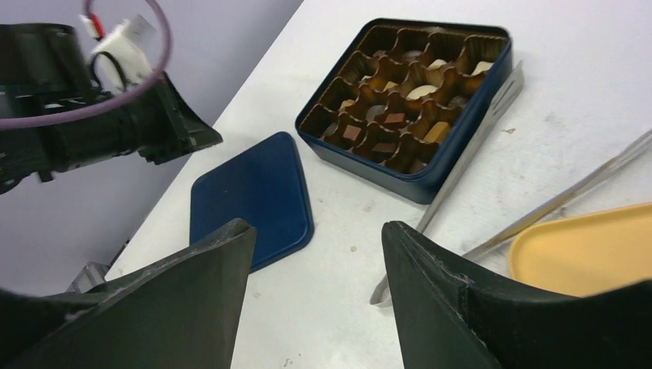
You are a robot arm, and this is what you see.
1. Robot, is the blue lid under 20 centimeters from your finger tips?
no
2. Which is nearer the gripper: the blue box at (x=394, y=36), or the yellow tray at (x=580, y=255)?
the yellow tray
